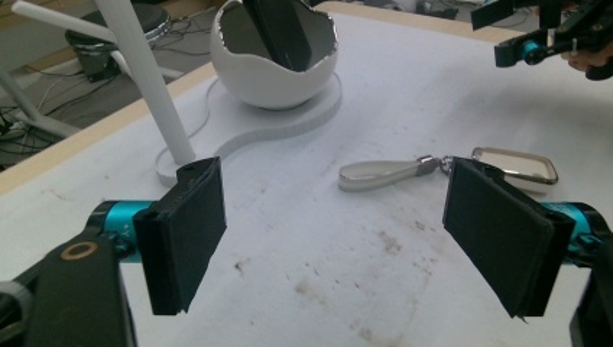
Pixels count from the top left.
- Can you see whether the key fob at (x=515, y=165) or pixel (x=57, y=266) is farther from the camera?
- The key fob at (x=515, y=165)
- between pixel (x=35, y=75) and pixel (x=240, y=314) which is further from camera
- Pixel (x=35, y=75)
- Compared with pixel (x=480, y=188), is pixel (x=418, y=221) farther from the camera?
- Yes
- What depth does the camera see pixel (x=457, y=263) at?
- 22.9 centimetres
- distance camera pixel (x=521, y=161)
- 27.3 centimetres
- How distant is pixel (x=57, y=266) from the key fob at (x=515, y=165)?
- 31.1 centimetres
